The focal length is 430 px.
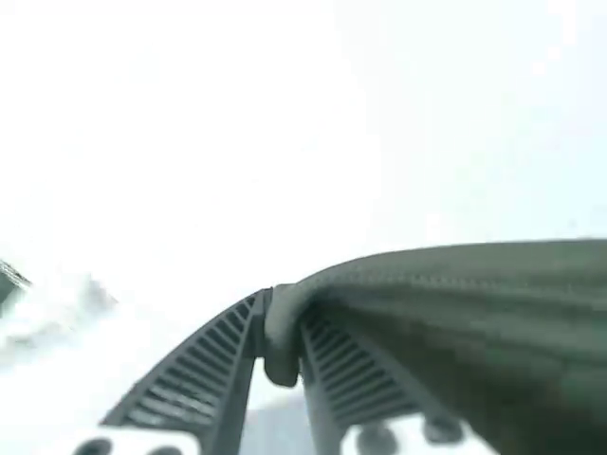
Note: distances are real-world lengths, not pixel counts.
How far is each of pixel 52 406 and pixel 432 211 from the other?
58.2 cm

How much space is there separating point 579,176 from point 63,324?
2.059 feet

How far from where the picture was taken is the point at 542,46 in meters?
0.410

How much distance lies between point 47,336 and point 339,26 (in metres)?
0.495

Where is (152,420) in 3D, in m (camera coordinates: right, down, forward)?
(-0.028, 0.036, 0.080)

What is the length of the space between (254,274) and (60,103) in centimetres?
26.1

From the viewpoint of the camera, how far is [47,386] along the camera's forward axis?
587mm

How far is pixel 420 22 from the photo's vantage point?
0.377 m

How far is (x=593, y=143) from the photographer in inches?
18.04

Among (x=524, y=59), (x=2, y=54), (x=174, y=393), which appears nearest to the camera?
(x=174, y=393)

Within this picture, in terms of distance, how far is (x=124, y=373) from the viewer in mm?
581

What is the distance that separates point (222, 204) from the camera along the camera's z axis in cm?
45.3

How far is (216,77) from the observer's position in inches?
15.17

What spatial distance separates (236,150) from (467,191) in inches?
10.05

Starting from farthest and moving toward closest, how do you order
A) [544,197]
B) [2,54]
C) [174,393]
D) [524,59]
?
[544,197] > [524,59] > [2,54] > [174,393]

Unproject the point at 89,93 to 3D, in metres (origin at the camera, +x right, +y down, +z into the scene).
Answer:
(-0.191, -0.122, 0.388)

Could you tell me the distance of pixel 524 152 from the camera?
1.498ft

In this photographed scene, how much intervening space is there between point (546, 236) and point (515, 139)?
141 millimetres

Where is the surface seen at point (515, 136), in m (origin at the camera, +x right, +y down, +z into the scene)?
(0.222, -0.095, 0.447)

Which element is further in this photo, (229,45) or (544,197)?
(544,197)

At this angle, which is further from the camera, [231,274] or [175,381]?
[231,274]

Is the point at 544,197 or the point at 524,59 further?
the point at 544,197

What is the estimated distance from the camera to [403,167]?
1.471ft
